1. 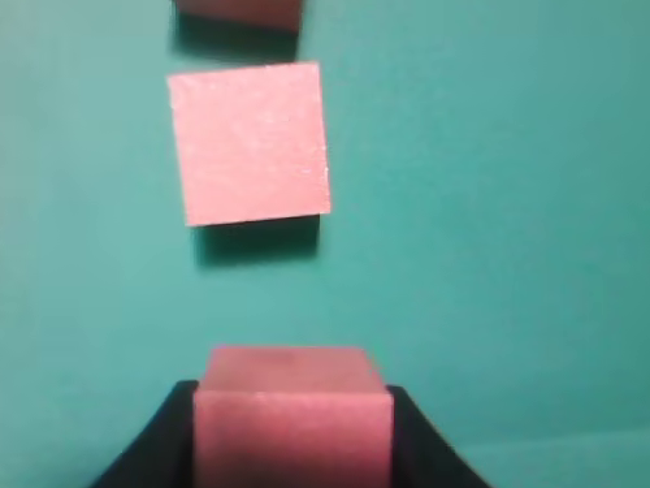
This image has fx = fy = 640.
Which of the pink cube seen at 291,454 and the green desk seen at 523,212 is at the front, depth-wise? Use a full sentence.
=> Of the pink cube seen at 291,454 and the green desk seen at 523,212, nearest the camera position is the pink cube.
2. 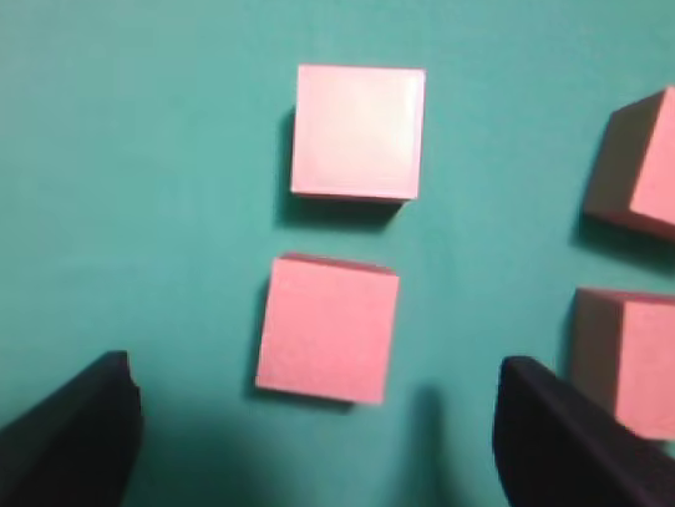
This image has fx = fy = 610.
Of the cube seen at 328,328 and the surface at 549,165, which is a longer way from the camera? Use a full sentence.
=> Of the cube seen at 328,328 and the surface at 549,165, the one with the larger depth is the surface at 549,165.
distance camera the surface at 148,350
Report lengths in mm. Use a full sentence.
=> The surface at 148,350 is at a depth of 181 mm.
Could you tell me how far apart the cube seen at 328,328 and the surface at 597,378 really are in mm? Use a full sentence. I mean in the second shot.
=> The surface at 597,378 lies at a distance from the cube seen at 328,328 of about 72 mm.
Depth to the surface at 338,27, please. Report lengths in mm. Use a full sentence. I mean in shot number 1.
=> The depth at the surface at 338,27 is 154 mm.
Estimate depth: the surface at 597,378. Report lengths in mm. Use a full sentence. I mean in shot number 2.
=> The surface at 597,378 has a depth from the camera of 163 mm.
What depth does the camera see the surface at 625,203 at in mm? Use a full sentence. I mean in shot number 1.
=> As far as I can tell, the surface at 625,203 is 164 mm from the camera.
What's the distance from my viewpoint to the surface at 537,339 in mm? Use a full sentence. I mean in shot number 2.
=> The camera is separated from the surface at 537,339 by 178 mm.
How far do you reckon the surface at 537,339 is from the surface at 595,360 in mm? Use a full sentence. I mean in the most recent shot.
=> The straight-line distance between the surface at 537,339 and the surface at 595,360 is 18 mm.
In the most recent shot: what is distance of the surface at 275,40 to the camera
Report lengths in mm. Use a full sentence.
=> The camera is separated from the surface at 275,40 by 178 mm.
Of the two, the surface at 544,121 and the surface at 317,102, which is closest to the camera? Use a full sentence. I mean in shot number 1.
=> Measured from the camera, the closer of the surface at 544,121 and the surface at 317,102 is the surface at 317,102.
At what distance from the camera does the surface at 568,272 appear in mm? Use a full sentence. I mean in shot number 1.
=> The distance between the camera and the surface at 568,272 comes out to 165 mm.
